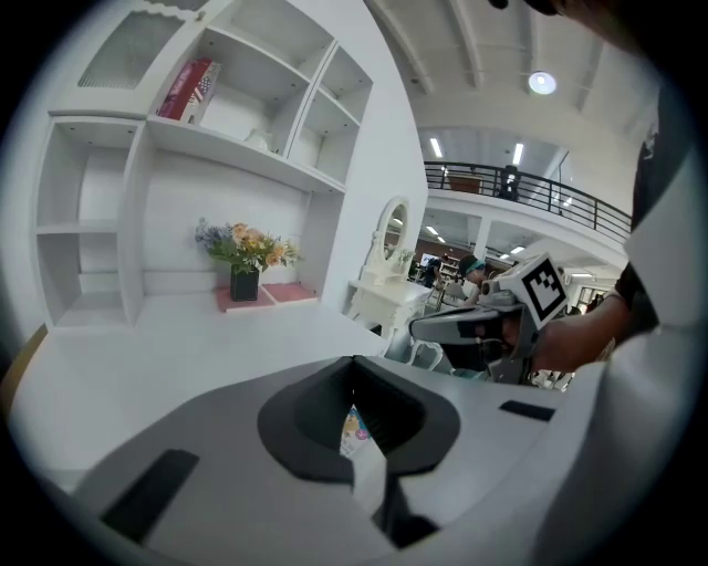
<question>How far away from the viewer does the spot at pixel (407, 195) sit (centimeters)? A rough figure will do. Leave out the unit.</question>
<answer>169</answer>
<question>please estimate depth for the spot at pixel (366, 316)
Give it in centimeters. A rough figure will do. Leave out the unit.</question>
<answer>128</answer>
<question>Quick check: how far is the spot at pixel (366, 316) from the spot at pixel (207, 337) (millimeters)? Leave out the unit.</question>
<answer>1071</answer>
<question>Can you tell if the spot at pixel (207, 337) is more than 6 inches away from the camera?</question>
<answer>Yes.</answer>
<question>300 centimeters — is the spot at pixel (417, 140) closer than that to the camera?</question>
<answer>Yes.</answer>
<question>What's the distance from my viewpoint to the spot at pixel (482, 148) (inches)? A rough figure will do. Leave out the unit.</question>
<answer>118</answer>
